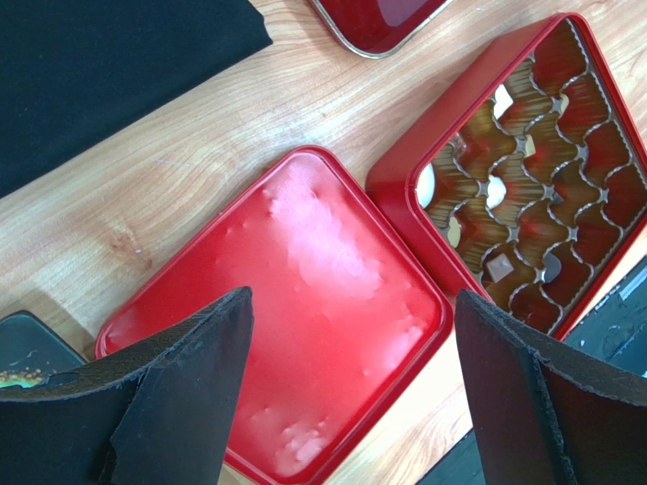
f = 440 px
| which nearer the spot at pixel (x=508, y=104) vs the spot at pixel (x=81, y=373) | the spot at pixel (x=81, y=373) |
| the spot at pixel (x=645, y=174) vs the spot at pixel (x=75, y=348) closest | the spot at pixel (x=75, y=348) |
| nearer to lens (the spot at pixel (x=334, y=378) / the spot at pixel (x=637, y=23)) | the spot at pixel (x=334, y=378) |
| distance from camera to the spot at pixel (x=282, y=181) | 282 mm |
